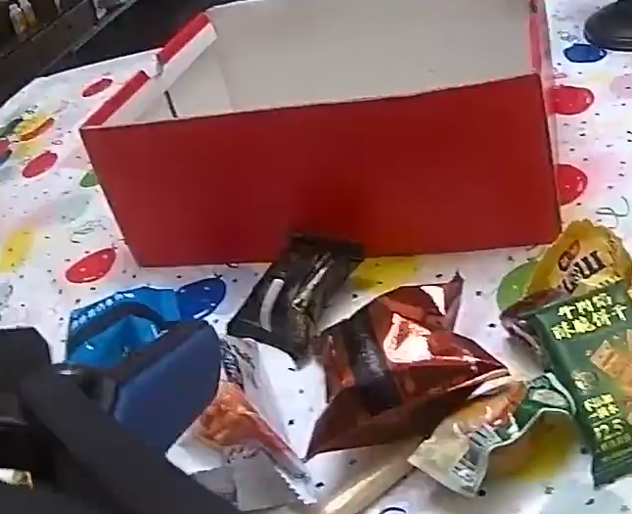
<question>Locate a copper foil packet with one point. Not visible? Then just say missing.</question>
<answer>(x=400, y=358)</answer>
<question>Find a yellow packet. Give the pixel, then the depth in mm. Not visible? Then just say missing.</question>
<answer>(x=581, y=260), 333 millimetres</answer>
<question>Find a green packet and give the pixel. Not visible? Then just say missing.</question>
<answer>(x=615, y=378)</answer>
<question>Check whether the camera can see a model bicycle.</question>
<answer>nope</answer>
